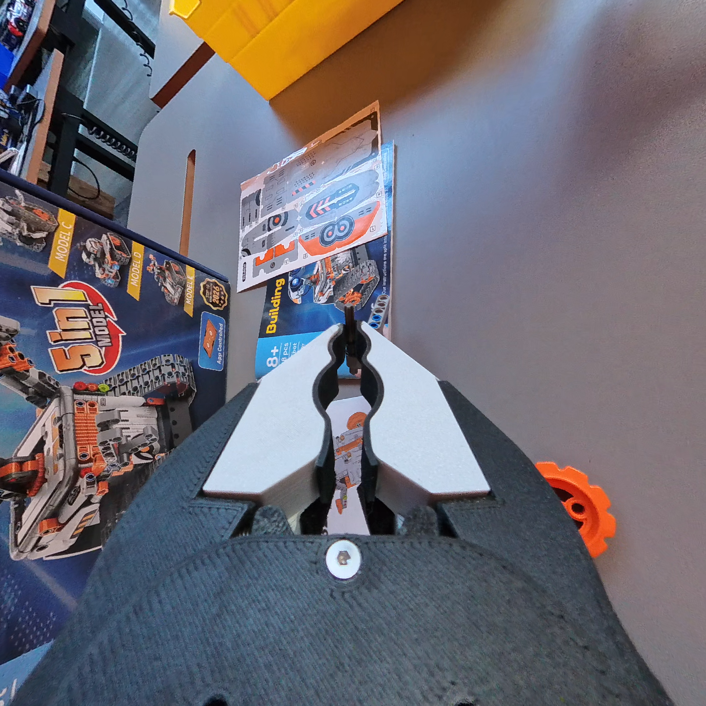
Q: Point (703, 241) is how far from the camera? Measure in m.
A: Its depth is about 0.134 metres.
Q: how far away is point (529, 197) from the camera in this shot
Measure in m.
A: Close to 0.175 metres.
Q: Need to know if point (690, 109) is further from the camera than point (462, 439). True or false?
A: True.
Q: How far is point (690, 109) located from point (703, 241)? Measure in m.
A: Approximately 0.070 metres.
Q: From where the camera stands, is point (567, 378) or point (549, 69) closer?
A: That's point (567, 378).
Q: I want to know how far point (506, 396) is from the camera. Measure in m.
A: The depth is 0.162 metres.
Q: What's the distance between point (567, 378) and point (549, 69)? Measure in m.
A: I get 0.191 metres.
